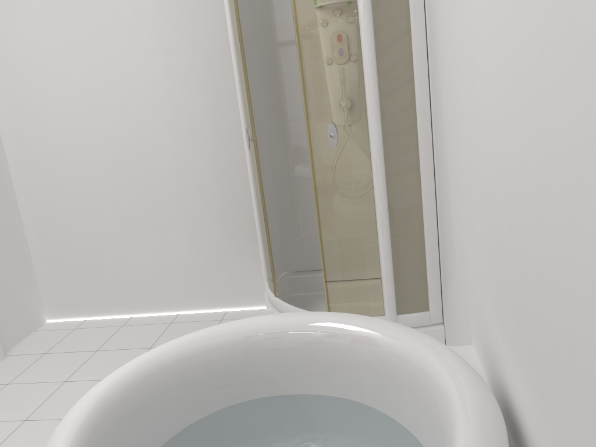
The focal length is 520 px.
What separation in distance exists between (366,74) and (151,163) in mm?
1679

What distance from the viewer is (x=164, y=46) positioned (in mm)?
3016

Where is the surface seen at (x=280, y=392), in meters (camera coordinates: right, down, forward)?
(-0.05, 0.50, 1.54)

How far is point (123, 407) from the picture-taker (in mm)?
1275

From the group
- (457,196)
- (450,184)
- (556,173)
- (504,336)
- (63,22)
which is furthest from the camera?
(63,22)

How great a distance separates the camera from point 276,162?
3080 mm

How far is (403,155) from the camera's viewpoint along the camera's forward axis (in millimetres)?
2122

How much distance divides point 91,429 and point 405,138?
154 cm

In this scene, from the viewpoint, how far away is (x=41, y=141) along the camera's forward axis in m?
3.26

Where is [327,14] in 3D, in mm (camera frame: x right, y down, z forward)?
(115, -818, 2024)

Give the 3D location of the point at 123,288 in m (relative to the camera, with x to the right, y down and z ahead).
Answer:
(-1.16, 0.43, 3.44)

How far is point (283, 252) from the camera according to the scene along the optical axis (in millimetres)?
3214

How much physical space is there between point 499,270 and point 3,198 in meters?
3.13

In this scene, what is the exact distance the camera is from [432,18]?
183cm

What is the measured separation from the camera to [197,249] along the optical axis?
331 cm

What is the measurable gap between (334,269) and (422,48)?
99 cm

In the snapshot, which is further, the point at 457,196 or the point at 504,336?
the point at 457,196

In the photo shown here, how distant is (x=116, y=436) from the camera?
124cm

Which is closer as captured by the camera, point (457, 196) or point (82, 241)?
point (457, 196)

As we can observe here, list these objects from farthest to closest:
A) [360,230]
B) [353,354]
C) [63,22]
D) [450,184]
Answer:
[63,22] → [360,230] → [450,184] → [353,354]

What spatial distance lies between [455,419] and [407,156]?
1.30 meters

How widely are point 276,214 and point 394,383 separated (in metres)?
1.90

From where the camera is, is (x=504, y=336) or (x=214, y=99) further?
(x=214, y=99)
